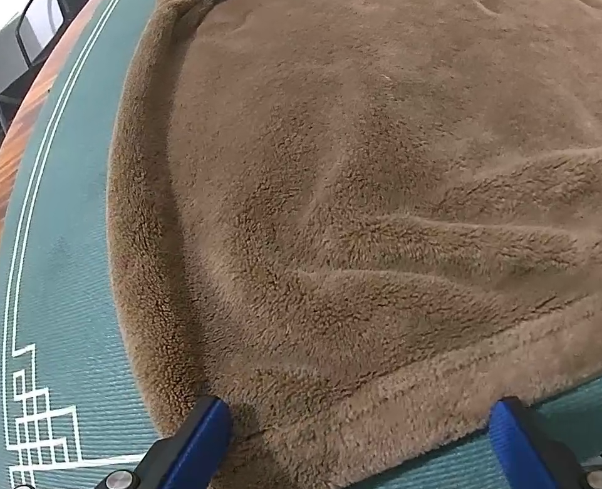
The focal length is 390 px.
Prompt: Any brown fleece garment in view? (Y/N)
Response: Y.

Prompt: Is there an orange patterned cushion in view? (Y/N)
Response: N.

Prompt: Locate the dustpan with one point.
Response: I can't spot any dustpan.

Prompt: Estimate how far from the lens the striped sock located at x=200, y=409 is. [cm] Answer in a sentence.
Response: I don't see a striped sock.

